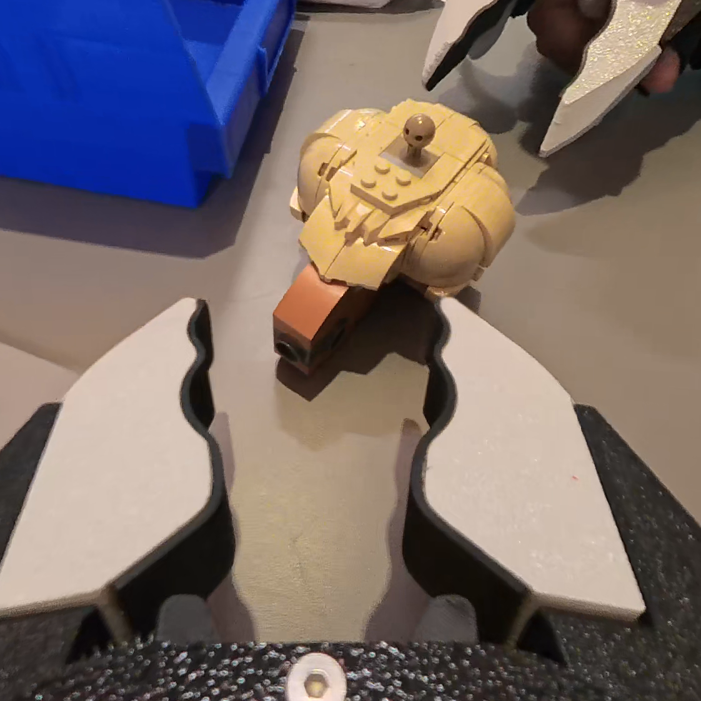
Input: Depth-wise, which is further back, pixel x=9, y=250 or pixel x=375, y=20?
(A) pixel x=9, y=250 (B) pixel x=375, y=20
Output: B
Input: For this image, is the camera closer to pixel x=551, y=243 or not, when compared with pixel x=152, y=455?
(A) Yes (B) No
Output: B
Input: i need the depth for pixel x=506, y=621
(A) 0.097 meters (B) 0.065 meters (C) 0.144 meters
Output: B
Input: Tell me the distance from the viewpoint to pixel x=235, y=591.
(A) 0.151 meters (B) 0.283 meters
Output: A
